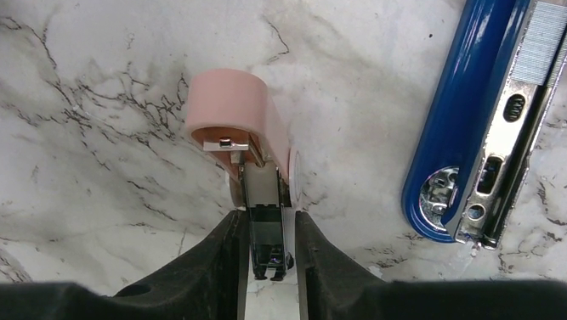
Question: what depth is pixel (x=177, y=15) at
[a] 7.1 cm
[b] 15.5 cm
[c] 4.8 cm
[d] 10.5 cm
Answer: b

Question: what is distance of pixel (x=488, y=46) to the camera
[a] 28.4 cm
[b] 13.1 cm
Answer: b

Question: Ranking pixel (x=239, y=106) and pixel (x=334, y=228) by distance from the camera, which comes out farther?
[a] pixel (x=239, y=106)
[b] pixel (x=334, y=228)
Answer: b

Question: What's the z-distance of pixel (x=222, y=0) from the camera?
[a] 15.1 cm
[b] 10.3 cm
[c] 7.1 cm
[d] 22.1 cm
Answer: a

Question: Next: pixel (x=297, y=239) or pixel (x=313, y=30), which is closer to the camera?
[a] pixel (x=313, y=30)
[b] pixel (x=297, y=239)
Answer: b

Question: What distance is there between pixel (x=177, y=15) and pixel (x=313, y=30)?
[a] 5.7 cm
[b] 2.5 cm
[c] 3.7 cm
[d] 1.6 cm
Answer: a

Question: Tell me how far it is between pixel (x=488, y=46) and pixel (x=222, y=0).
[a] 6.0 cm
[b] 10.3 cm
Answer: b

